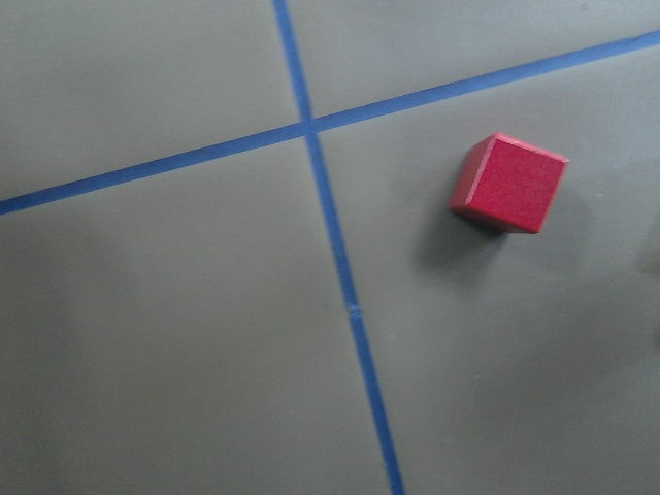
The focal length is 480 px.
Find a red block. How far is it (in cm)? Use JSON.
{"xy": [507, 185], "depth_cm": 29.0}
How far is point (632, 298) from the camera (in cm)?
34.2
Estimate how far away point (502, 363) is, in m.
0.34
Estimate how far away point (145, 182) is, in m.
0.34
